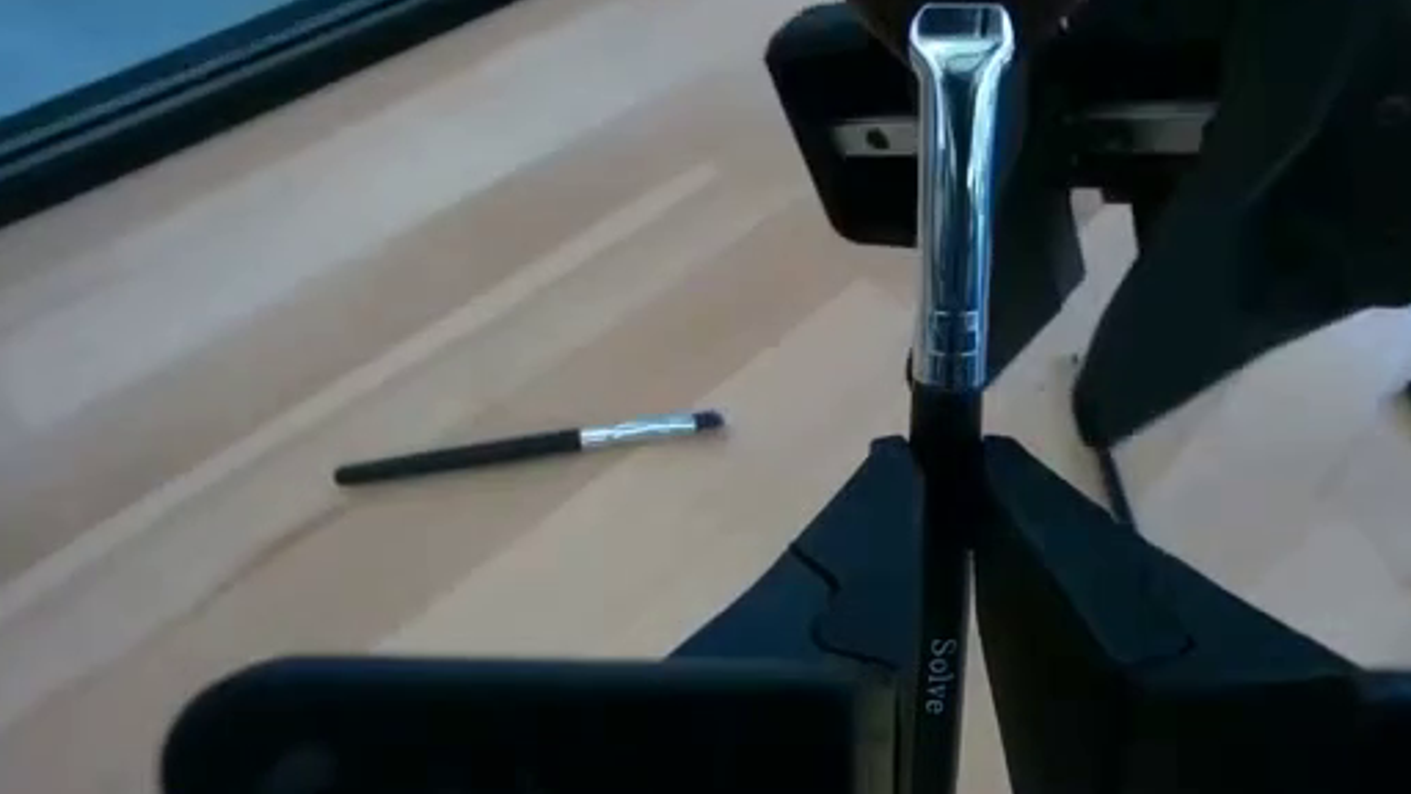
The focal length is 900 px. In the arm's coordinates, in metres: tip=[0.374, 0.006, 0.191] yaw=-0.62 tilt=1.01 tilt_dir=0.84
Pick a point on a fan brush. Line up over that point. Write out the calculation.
Fan brush: pixel (949, 177)
Where the gripper would land: (916, 478)
Offset right in the picture ≈ -0.005 m (as if seen from straight overhead; perspective puts the point's pixel right of the landing spot)
Offset up in the picture ≈ 0.015 m
Picture right, in the arm's axes = (cos(yaw), sin(yaw)) = (cos(-0.62), sin(-0.62)) = (0.814, -0.581)
Picture up, in the arm's axes = (-sin(yaw), cos(yaw)) = (0.581, 0.814)
Move = offset right × picture right + offset up × picture up = -0.005 × (0.814, -0.581) + 0.015 × (0.581, 0.814) = (0.005, 0.015) m
New position = tip + move = (0.374, 0.006) + (0.005, 0.015) = (0.379, 0.021) m
Length of the move = √(0.005² + 0.015²) = 0.016 m
Lined up to begin with (within 0.02 m)? 0.016 < 0.02, so yes
